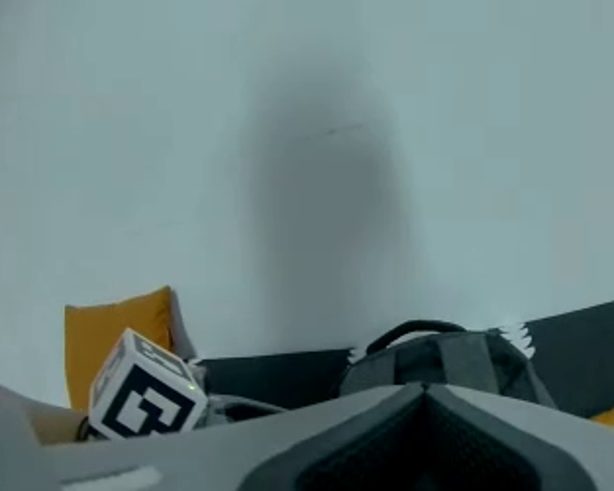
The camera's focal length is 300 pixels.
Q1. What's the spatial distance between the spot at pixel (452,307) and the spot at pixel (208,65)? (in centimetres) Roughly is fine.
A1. 61

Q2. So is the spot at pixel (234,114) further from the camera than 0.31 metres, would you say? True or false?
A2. true

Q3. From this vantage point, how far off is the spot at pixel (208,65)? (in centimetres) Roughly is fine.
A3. 52

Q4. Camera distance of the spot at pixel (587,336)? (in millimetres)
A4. 310

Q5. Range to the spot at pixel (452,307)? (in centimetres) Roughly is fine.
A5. 44

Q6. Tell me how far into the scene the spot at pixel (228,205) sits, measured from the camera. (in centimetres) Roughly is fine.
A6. 56

